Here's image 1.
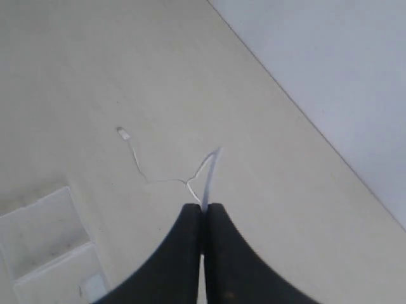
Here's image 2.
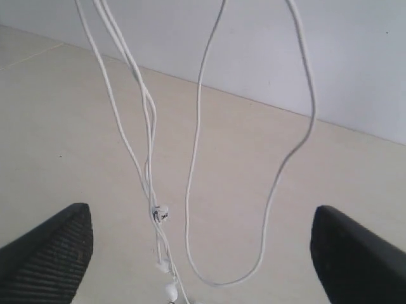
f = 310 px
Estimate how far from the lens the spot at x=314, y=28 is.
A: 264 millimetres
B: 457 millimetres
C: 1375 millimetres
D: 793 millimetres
B
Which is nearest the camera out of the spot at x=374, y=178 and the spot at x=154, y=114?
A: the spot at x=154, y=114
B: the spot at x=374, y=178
B
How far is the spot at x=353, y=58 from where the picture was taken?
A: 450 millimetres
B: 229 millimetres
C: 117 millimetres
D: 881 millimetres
A
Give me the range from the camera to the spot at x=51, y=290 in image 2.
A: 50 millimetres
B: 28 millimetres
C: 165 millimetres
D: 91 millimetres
D
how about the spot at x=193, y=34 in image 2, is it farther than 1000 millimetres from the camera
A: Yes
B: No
B
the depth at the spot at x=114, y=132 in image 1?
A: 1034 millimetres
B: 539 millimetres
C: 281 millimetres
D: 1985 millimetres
B
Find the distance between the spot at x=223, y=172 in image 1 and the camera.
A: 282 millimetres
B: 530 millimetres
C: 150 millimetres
B
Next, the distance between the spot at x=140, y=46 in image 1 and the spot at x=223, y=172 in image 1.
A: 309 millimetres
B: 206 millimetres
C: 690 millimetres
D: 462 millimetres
A
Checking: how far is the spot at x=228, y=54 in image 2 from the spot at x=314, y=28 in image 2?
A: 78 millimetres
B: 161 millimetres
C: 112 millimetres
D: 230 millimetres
B
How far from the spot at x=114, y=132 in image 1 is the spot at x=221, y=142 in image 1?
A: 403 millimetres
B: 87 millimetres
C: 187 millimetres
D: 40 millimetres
C
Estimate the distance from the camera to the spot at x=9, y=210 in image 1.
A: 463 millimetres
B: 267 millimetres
A
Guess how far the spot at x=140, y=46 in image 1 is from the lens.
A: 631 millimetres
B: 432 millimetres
A
